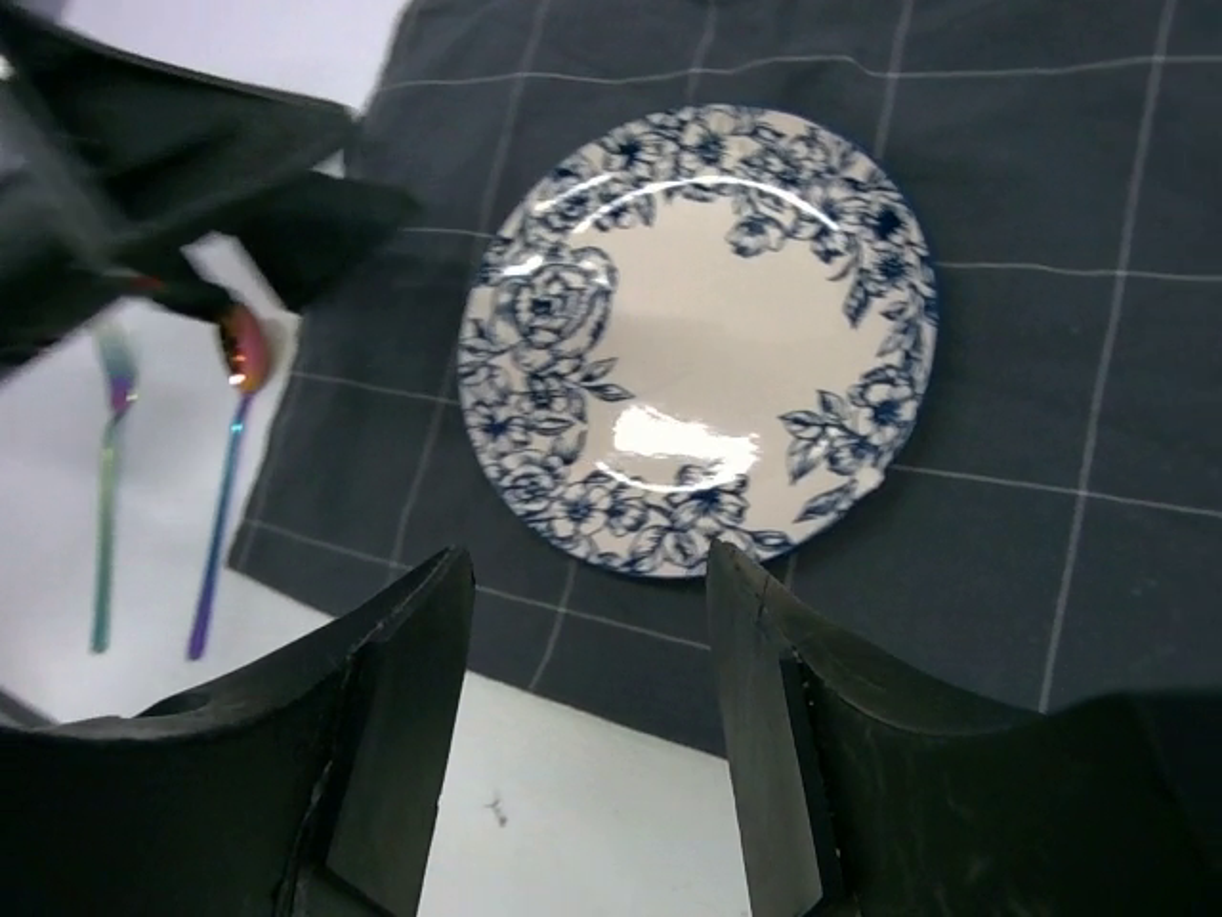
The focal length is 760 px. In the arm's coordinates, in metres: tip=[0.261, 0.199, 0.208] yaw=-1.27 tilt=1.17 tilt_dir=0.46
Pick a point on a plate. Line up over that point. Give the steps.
Plate: pixel (697, 335)
Going straight down, the gripper lands at: (766, 616)
Error right in the image ≈ -0.020 m
Error up in the image ≈ 0.125 m
Image right, in the arm's axes = (cos(yaw), sin(yaw)) = (cos(-1.27), sin(-1.27)) = (0.296, -0.955)
Image up, in the arm's axes = (-sin(yaw), cos(yaw)) = (0.955, 0.296)
Move = error right * image right + error up * image up = -0.020 * (0.296, -0.955) + 0.125 * (0.955, 0.296) = (0.113, 0.056) m
Target = tip + move = (0.261, 0.199) + (0.113, 0.056) = (0.374, 0.255) m
Length of the move = sqrt(0.113^2 + 0.056^2) = 0.126 m
Lined up already (within 0.02 m)? 0.126 >= 0.02, so no
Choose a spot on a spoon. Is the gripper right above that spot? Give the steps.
Spoon: pixel (243, 344)
Going straight down, the gripper lands at: (766, 616)
Error right in the image ≈ -0.284 m
Error up in the image ≈ 0.162 m
Image right, in the arm's axes = (cos(yaw), sin(yaw)) = (cos(-1.27), sin(-1.27)) = (0.296, -0.955)
Image up, in the arm's axes = (-sin(yaw), cos(yaw)) = (0.955, 0.296)
Move = error right * image right + error up * image up = -0.284 * (0.296, -0.955) + 0.162 * (0.955, 0.296) = (0.071, 0.319) m
Target = tip + move = (0.261, 0.199) + (0.071, 0.319) = (0.332, 0.518) m
Length of the move = sqrt(0.071^2 + 0.319^2) = 0.327 m
Lined up (within 0.02 m)? 0.327 >= 0.02, so no
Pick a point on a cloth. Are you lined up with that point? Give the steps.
Cloth: pixel (1033, 553)
Going straight down, the gripper lands at: (766, 616)
Error right in the image ≈ 0.101 m
Error up in the image ≈ 0.019 m
Image right, in the arm's axes = (cos(yaw), sin(yaw)) = (cos(-1.27), sin(-1.27)) = (0.296, -0.955)
Image up, in the arm's axes = (-sin(yaw), cos(yaw)) = (0.955, 0.296)
Move = error right * image right + error up * image up = 0.101 * (0.296, -0.955) + 0.019 * (0.955, 0.296) = (0.048, -0.091) m
Target = tip + move = (0.261, 0.199) + (0.048, -0.091) = (0.309, 0.108) m
Length of the move = sqrt(0.048^2 + (-0.091)^2) = 0.103 m
Lined up (within 0.02 m)? 0.103 >= 0.02, so no
